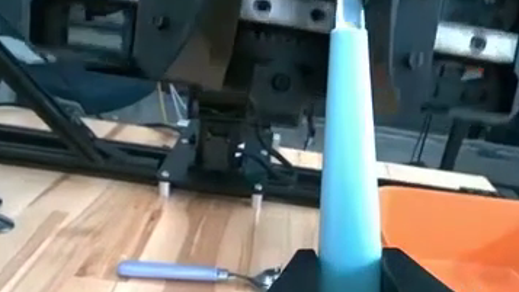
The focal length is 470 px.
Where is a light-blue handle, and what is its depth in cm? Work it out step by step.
Pixel: (346, 147)
Edges: (320, 222), (378, 221)
Apparent size = √((378 - 320)² + (222 - 221)²) = 58 px
True size ≈ 1.3 cm
Depth = focal length × true size / apparent size = 470 × 1.3 / 58 = 10.5 cm
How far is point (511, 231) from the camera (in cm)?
48.0
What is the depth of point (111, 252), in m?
0.425
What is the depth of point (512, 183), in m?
3.168
